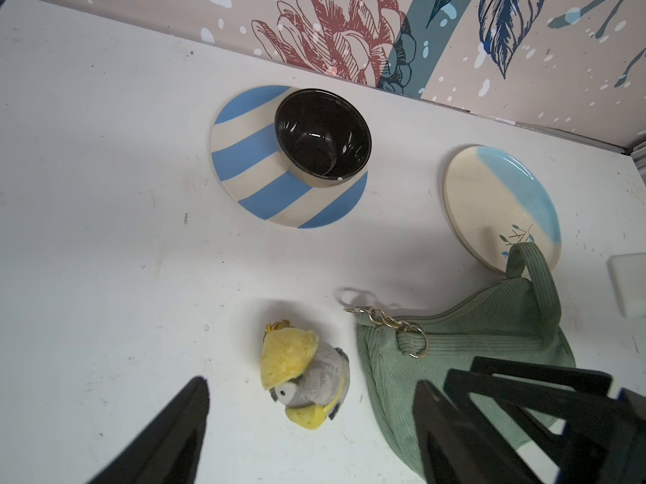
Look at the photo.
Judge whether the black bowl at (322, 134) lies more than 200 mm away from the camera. Yes
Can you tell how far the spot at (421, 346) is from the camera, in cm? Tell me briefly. The spot at (421, 346) appears at a camera distance of 30.5 cm.
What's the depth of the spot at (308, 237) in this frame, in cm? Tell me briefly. Along the camera's viewing axis, the spot at (308, 237) is 32.2 cm out.
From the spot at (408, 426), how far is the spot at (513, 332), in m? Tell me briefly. The spot at (408, 426) and the spot at (513, 332) are 0.173 m apart.
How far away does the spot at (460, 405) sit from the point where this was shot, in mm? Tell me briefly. Measured from the camera, the spot at (460, 405) is 169 mm away.
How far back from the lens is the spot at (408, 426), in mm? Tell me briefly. The camera is separated from the spot at (408, 426) by 264 mm.
